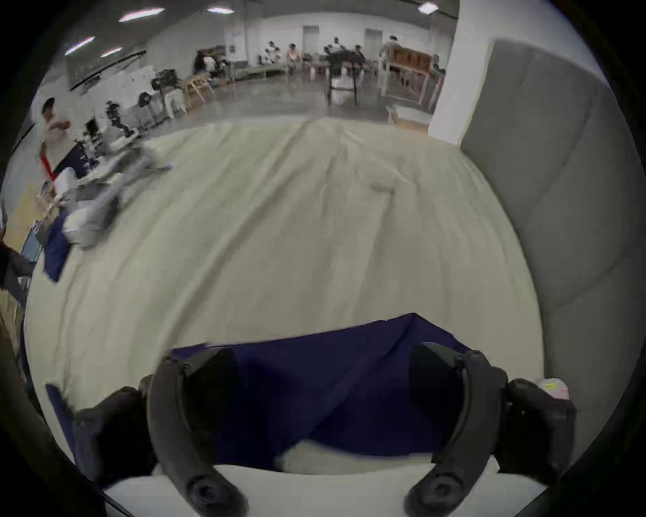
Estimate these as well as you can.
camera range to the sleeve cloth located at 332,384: 13 cm
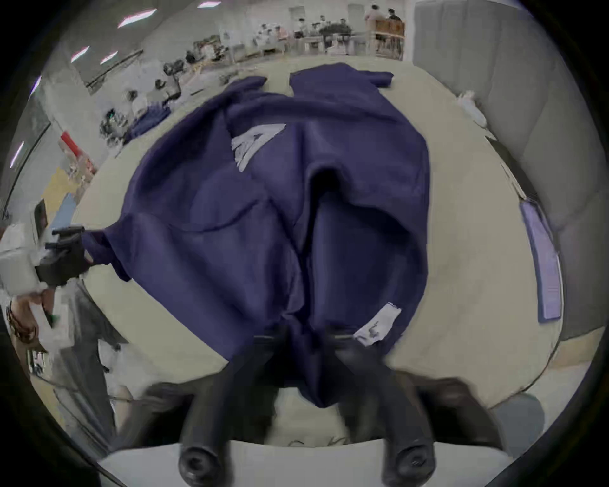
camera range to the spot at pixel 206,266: 13 cm
